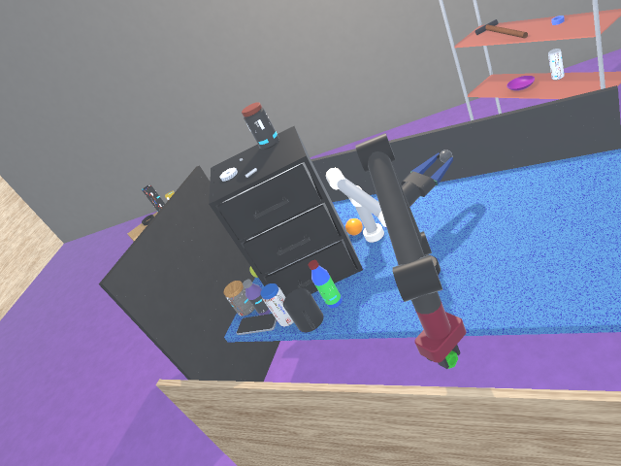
the jar located at (238, 298) depth from viewpoint: 1.6 m
the mug located at (306, 314) depth: 1.4 m
distance camera to the spot at (263, 315): 1.6 m
the spot at (194, 227) → the mug located at (306, 314) length: 0.8 m
which farther the spot at (341, 208) vs the spot at (301, 283): The spot at (341, 208)
